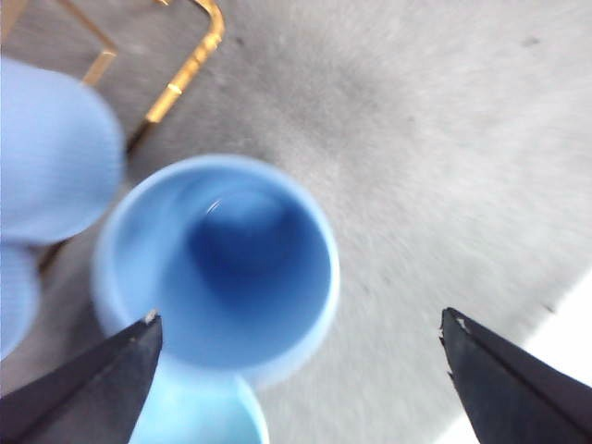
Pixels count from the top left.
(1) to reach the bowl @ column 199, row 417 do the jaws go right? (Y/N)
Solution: N
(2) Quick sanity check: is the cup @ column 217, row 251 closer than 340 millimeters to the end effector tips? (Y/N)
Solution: Y
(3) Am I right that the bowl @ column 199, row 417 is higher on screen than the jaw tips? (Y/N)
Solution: N.
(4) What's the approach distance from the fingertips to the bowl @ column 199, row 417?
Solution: About 0.097 meters.
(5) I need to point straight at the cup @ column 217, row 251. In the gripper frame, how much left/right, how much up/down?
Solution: Left: 0.052 meters, down: 0.033 meters.
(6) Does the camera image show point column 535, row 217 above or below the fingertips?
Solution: Above.
